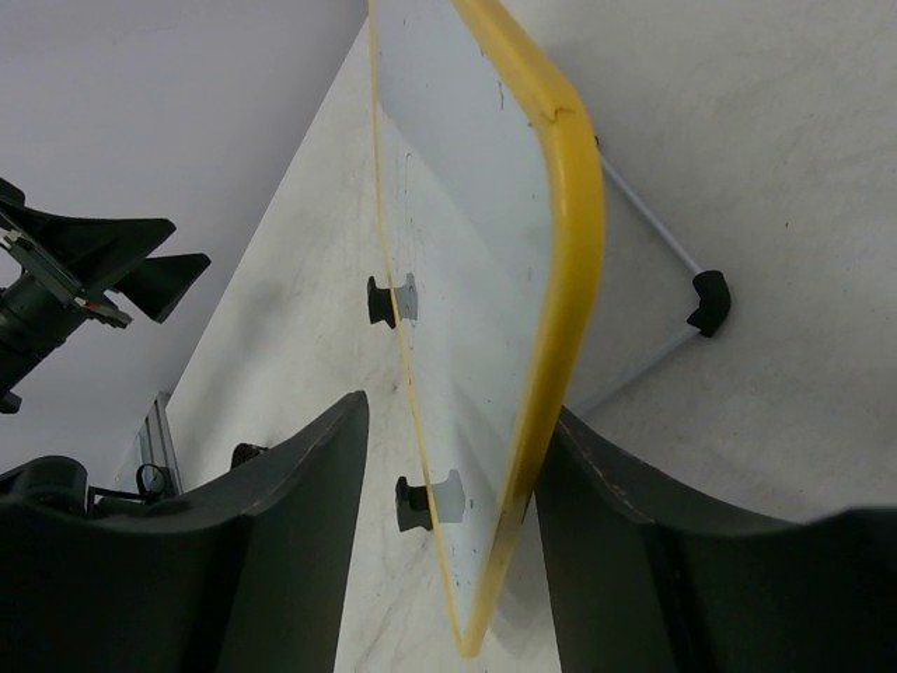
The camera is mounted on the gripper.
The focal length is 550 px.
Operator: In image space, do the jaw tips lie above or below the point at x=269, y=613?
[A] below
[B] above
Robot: [B] above
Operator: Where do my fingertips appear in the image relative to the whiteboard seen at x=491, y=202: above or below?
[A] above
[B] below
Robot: [B] below
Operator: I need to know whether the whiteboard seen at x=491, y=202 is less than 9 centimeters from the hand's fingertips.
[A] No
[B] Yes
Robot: [B] Yes
